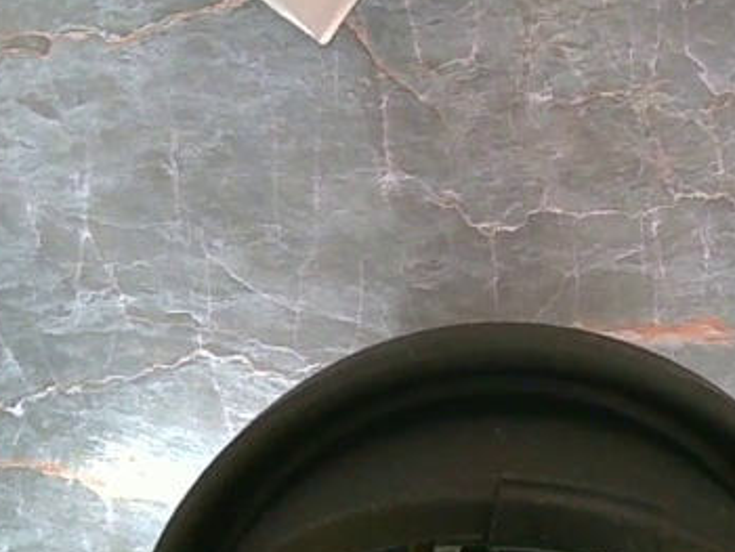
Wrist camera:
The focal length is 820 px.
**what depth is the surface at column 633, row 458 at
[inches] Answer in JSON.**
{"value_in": 3.2}

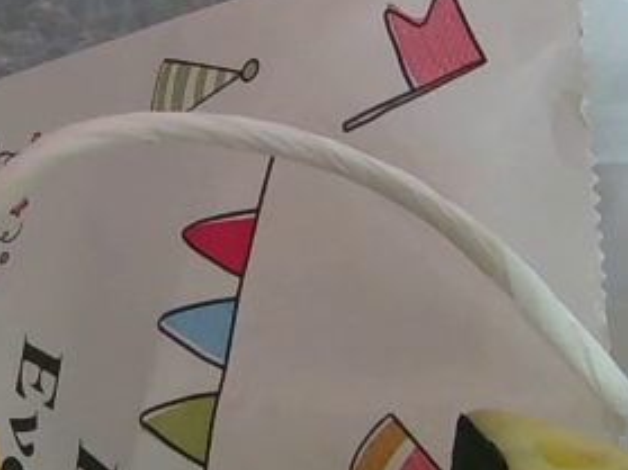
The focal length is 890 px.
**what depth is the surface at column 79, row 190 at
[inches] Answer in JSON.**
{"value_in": 6.5}

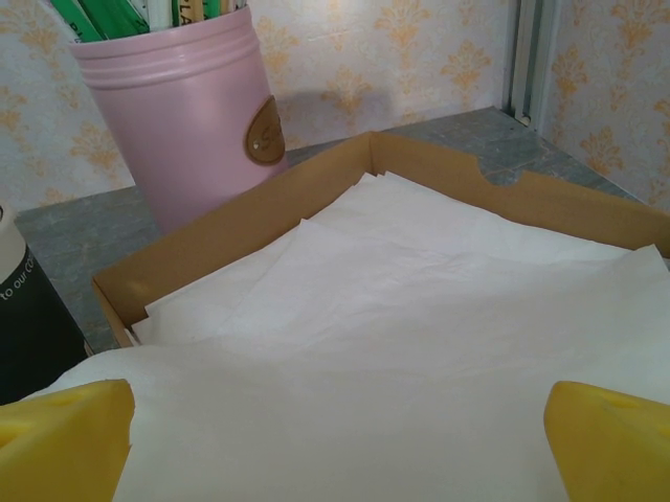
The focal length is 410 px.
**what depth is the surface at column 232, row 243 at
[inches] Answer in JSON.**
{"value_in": 10.4}

